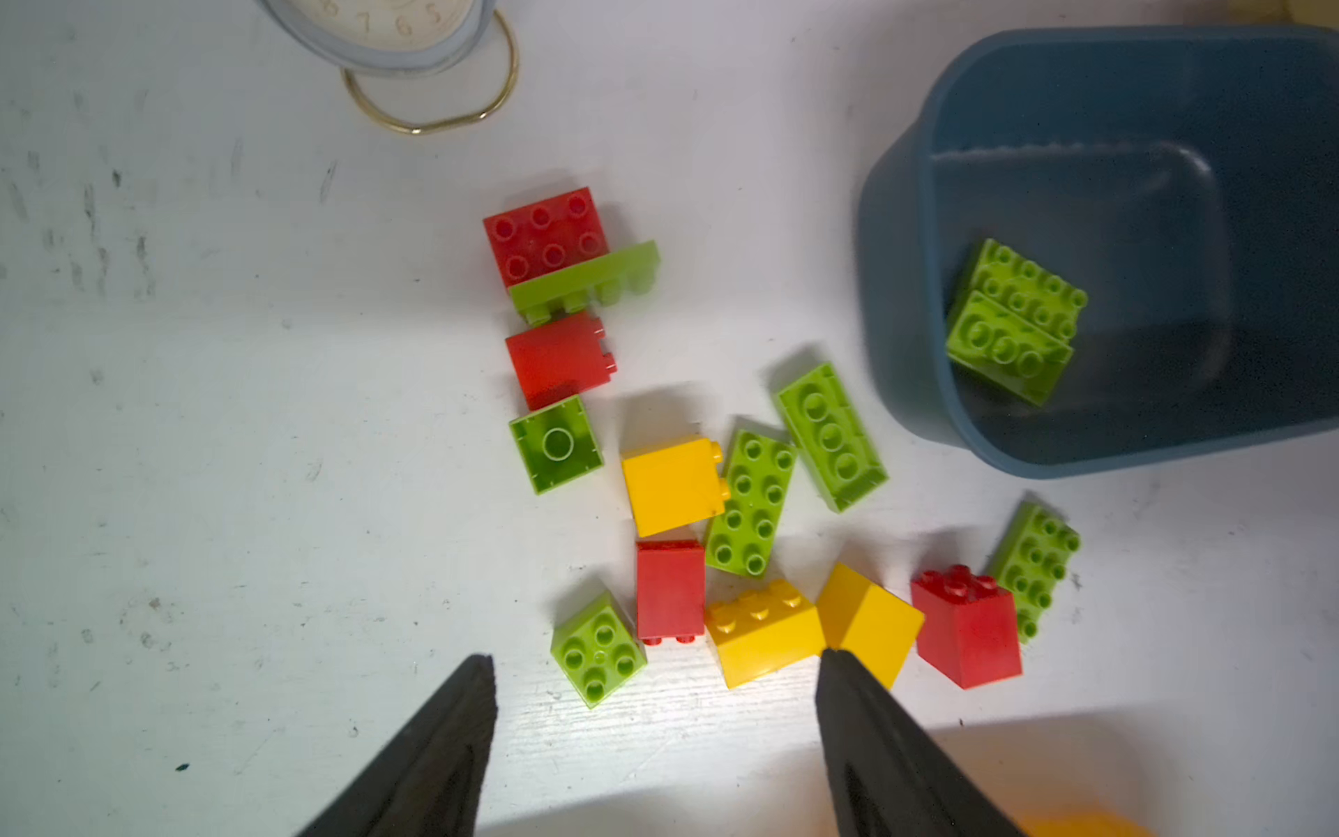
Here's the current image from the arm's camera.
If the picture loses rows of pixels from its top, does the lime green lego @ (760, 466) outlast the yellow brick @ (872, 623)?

No.

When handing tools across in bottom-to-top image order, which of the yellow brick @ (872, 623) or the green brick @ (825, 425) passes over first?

The yellow brick.

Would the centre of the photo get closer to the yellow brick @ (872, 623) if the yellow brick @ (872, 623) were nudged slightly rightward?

No.

